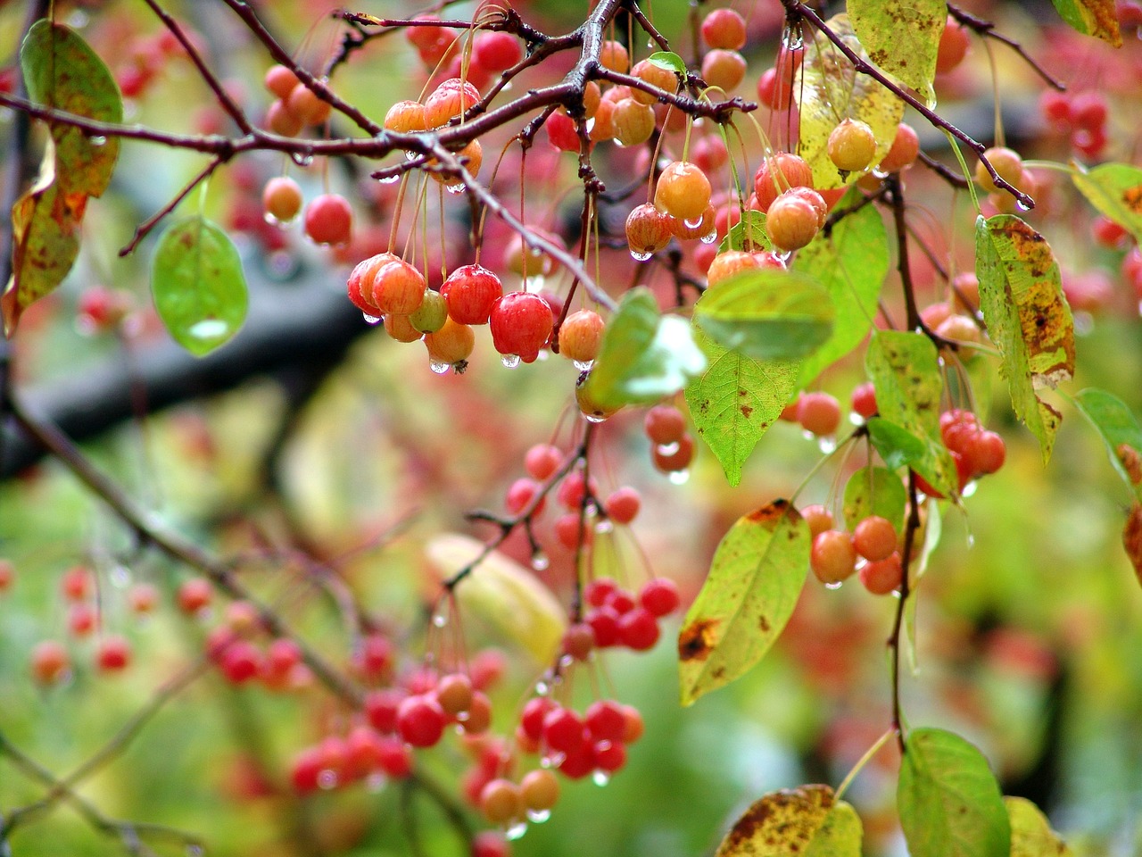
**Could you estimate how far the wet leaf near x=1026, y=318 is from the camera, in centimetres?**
27

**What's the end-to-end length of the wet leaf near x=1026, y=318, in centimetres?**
5

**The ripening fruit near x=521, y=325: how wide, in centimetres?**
1

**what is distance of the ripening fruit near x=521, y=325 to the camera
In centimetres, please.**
26

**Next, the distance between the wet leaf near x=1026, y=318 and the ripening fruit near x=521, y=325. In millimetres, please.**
94

